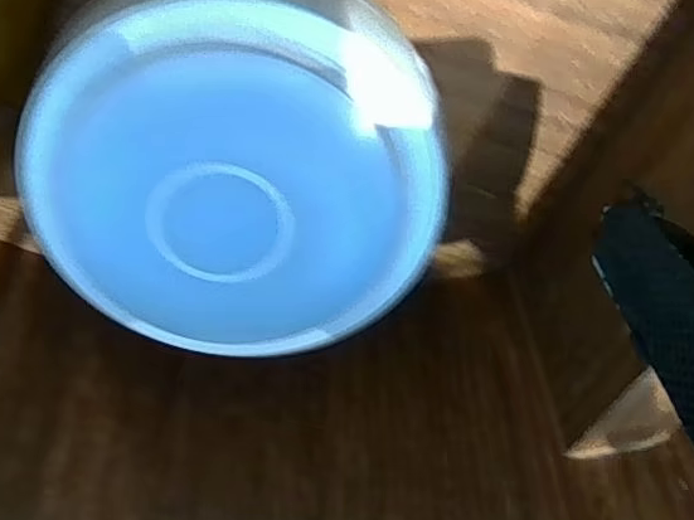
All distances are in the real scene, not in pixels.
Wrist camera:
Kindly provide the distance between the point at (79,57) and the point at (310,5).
4.0 cm.
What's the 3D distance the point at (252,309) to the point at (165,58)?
5.3 cm.
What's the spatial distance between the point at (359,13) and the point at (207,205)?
4.3 cm.
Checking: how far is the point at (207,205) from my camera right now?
14.8 cm.
